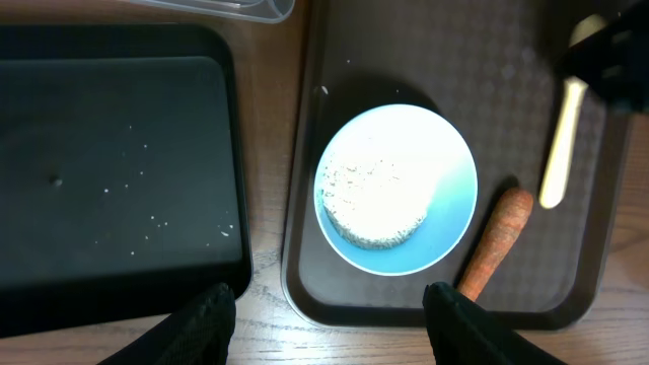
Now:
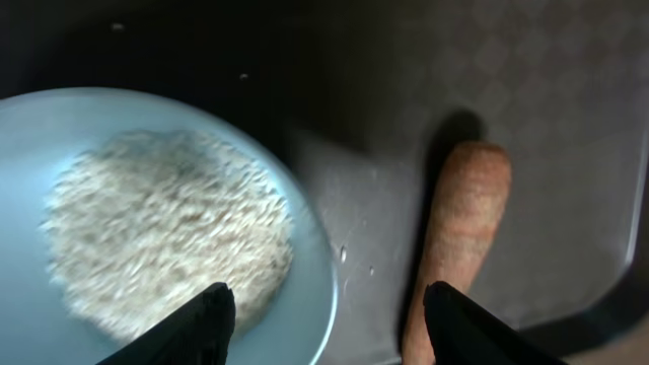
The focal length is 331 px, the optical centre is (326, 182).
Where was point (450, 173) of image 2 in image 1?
[508, 197]
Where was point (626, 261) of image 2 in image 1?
[570, 286]
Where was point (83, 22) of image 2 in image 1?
[384, 84]
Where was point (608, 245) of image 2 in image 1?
[563, 273]
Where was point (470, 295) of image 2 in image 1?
[492, 277]
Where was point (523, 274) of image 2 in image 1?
[521, 274]
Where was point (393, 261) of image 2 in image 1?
[463, 241]
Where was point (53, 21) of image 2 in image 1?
[373, 79]
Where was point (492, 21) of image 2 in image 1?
[532, 143]
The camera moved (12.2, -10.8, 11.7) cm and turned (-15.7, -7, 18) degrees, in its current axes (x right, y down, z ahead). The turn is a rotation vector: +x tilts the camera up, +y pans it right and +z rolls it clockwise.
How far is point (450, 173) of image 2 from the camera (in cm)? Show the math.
Match in image 1: (508, 197)
Lens distortion: small
Corrected for the turn = (508, 197) rotated by (15.7, 7, -18) degrees = (556, 31)
Parallax in y = 31 - 173 = -142 px
Pixels from centre = 31 - 182 = -151 px
Depth = (focal length · move down - pixels from centre · move ahead) / parallax = (331 · (-10.8) - (-151) · 11.7) / (-142) = (-3574.8 - (-1766.7)) / (-142) = -1808.1 / (-142) = 12.7 cm
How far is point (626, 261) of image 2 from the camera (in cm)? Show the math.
Match in image 1: (570, 286)
Lens distortion: small
Corrected for the turn = (570, 286) rotated by (15.7, 7, -18) degrees = (642, 106)
Parallax in y = 106 - 261 = -155 px
Pixels from centre = 106 - 182 = -76 px
Depth = (focal length · move down - pixels from centre · move ahead) / parallax = (331 · (-10.8) - (-76) · 11.7) / (-155) = (-3574.8 - (-889.2)) / (-155) = -2685.6 / (-155) = 17.3 cm
